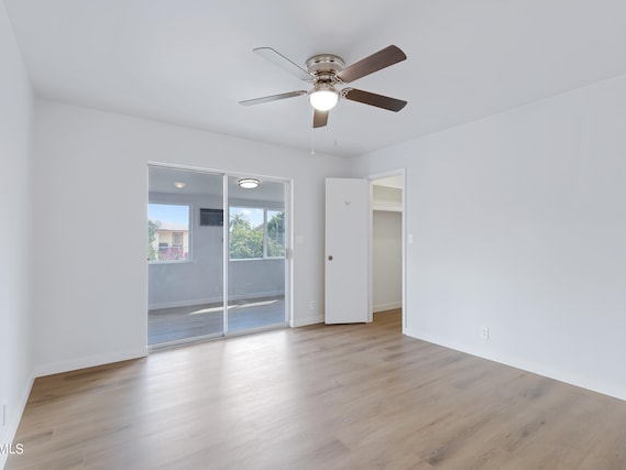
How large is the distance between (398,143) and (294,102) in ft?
6.64

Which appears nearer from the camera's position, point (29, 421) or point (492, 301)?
point (29, 421)

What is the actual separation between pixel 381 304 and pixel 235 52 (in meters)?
4.80

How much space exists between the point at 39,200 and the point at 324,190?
354 centimetres

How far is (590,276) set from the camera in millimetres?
2921

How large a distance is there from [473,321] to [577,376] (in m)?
0.97

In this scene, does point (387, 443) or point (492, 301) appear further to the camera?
point (492, 301)

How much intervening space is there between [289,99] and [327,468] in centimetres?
288

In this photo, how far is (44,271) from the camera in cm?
297

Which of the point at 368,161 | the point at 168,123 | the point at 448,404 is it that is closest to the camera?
the point at 448,404

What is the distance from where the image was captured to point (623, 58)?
251cm

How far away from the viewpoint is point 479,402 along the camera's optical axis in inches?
104

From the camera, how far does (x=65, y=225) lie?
308 cm

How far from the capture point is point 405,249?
14.8 feet

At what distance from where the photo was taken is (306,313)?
16.0 ft

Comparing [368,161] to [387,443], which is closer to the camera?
[387,443]

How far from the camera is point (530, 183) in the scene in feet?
10.8

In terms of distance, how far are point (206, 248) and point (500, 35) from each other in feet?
11.6

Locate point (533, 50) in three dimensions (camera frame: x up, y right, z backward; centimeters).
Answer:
(130, 154, -235)

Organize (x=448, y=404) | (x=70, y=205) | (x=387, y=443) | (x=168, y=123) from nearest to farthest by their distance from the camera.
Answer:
(x=387, y=443) < (x=448, y=404) < (x=70, y=205) < (x=168, y=123)

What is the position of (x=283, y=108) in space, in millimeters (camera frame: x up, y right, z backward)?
(1282, -306, -3256)

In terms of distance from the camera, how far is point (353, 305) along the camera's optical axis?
4.98 meters

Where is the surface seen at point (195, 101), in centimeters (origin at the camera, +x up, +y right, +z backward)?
(130, -115, -309)
